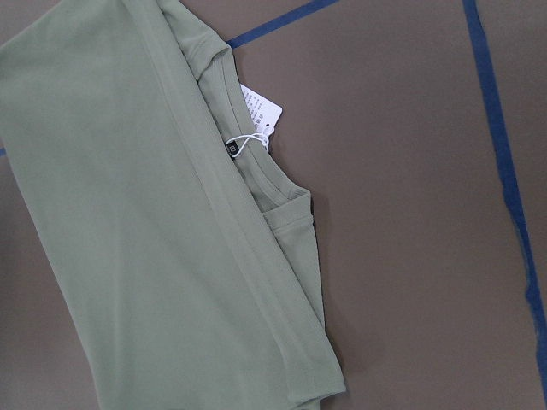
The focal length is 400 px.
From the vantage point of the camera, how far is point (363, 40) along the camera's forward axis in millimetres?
316

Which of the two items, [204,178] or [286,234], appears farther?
[204,178]

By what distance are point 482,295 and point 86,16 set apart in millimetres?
505

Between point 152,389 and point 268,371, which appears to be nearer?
point 268,371

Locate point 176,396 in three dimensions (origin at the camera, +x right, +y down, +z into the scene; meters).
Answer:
(-0.102, 0.201, 0.412)

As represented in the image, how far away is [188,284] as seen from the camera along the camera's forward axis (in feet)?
1.315

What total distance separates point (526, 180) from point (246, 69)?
24.5 cm

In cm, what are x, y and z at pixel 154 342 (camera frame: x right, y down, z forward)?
(-12.9, 15.0, 42.5)

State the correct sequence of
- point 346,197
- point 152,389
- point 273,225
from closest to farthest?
point 346,197 → point 273,225 → point 152,389

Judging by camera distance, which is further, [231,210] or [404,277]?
[231,210]

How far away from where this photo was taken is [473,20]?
0.916 ft

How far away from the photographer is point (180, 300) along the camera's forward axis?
1.333 feet

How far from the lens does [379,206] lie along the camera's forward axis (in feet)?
1.025

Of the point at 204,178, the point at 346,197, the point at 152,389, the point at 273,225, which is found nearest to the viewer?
the point at 346,197

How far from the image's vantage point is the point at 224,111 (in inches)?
14.80

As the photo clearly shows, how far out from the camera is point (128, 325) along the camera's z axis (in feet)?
1.449

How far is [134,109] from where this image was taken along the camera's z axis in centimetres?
43.2

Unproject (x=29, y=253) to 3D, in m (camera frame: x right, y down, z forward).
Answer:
(-0.331, 0.067, 0.533)

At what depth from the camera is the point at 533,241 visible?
265 millimetres

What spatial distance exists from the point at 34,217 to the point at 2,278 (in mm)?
125

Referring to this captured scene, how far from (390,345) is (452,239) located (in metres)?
0.096

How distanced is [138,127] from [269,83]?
0.162 m

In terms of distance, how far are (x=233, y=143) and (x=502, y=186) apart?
0.730 feet
